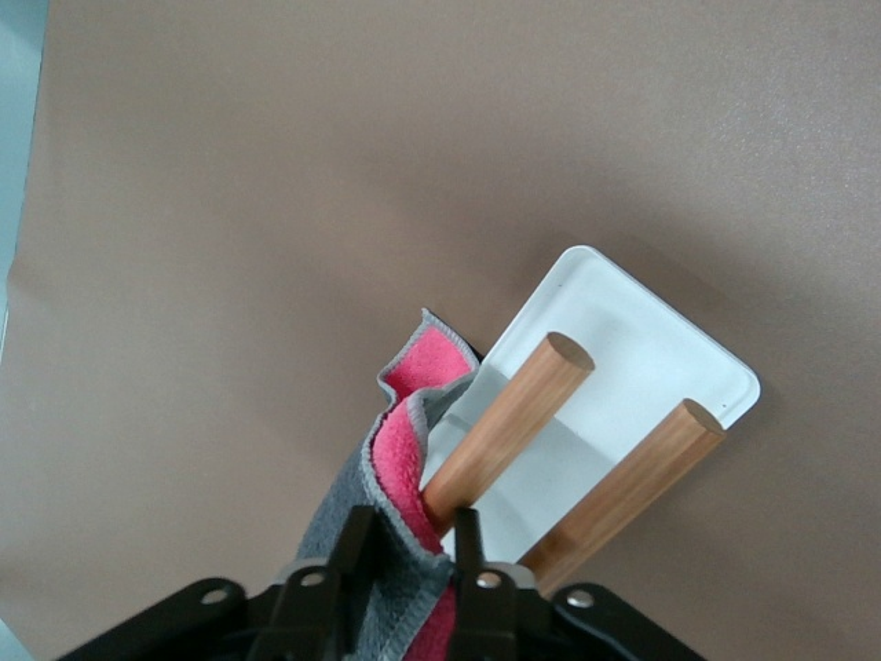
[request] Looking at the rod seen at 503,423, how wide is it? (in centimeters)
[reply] I'd put it at 1.5 cm.
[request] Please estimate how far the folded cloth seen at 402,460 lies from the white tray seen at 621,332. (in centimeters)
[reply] It comes to 13.2 cm.
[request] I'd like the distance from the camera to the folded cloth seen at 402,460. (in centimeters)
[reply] Close to 16.6 cm.
